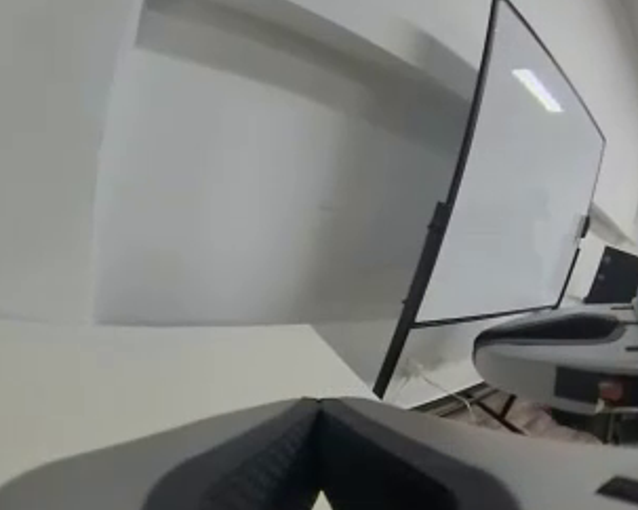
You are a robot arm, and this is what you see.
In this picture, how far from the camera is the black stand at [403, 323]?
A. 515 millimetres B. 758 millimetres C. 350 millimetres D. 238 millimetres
B.

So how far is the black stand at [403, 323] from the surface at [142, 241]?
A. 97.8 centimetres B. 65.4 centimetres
B.

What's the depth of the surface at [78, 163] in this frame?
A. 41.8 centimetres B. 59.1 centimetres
A.

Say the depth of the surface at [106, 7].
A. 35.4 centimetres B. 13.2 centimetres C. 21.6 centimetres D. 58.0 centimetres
A.

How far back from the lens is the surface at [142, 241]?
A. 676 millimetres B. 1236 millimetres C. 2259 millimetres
A.

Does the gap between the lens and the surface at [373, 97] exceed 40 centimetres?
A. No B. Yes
B.

